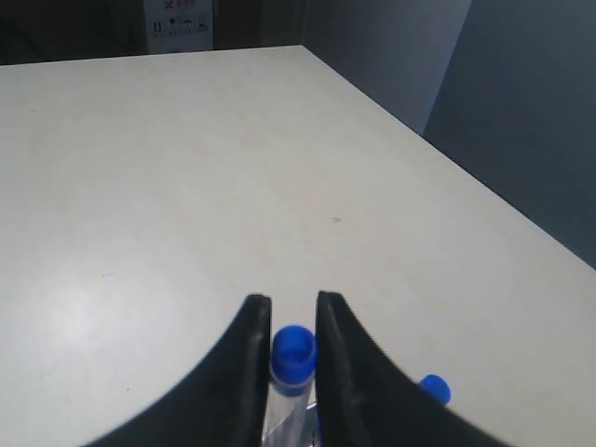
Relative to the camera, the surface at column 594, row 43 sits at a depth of 67.5 cm.
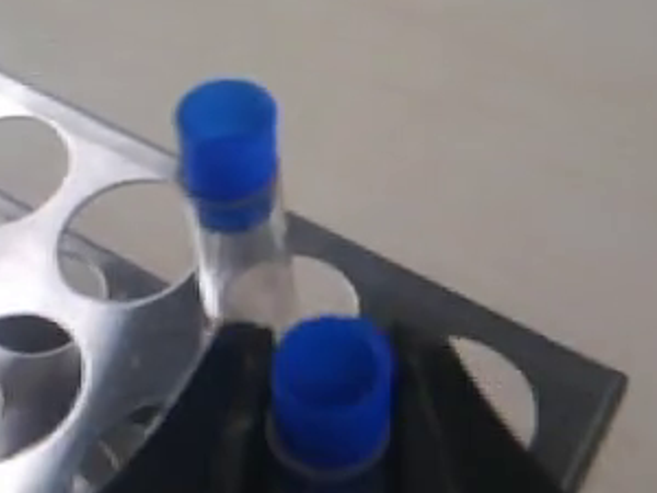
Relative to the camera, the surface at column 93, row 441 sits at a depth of 13.9 cm.
